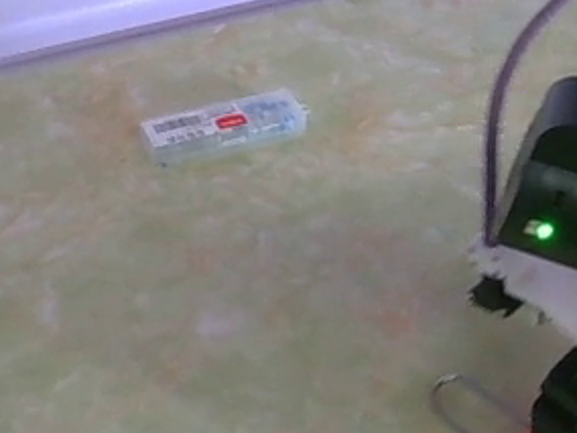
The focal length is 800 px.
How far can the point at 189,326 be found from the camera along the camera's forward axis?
49.0 cm

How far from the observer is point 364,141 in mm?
634

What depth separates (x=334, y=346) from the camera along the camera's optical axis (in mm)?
489

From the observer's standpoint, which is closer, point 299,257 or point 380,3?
point 299,257

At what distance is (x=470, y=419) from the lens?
0.458 meters

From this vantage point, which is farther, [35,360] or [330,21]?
[330,21]

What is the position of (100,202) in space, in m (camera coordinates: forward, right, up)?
(0.561, -0.132, 0.010)

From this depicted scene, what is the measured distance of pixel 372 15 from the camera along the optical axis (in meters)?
0.773

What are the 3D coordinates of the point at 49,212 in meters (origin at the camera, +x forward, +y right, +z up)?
(0.551, -0.165, 0.002)

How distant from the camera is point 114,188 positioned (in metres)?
0.573

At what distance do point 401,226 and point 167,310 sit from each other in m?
0.179

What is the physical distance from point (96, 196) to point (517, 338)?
11.89 inches

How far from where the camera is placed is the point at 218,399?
454 mm

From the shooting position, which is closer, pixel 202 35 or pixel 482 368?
pixel 482 368

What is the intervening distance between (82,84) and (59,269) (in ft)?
0.667

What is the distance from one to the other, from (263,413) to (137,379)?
7.6cm

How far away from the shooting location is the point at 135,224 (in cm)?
54.9
